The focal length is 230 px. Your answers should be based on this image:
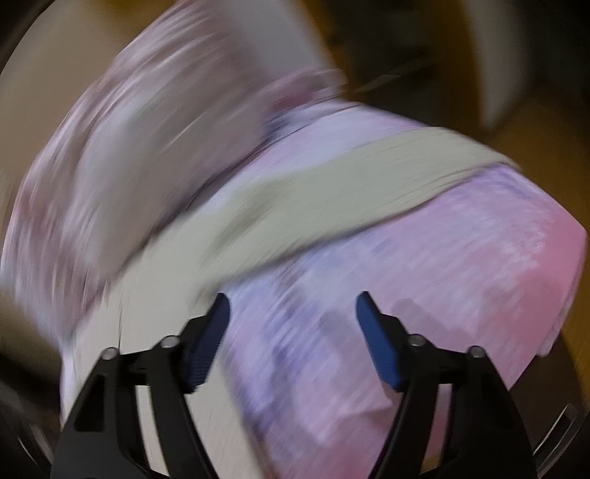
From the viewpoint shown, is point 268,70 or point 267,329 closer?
point 267,329

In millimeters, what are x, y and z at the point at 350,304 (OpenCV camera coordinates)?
(39, 44, 149)

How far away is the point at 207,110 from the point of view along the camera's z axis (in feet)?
0.953

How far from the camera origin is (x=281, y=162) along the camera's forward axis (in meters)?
0.307

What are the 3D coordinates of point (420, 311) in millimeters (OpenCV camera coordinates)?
(80, 45, 122)

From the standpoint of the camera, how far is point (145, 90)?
223 mm

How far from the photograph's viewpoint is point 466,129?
3.153 feet

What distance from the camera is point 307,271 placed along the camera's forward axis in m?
0.182

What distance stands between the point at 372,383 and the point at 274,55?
57.5cm

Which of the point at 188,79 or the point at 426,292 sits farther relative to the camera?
the point at 188,79

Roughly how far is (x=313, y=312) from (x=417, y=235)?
9.7cm

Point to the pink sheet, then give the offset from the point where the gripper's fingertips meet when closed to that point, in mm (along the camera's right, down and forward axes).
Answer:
[443,258], offset (103, -24, 4)

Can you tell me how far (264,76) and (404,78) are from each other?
3.097 feet

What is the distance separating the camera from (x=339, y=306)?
0.500 feet

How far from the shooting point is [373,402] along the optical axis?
103mm

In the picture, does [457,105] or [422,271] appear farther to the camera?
[457,105]

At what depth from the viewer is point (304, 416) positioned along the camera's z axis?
114 mm

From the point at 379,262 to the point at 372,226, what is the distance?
0.034 metres
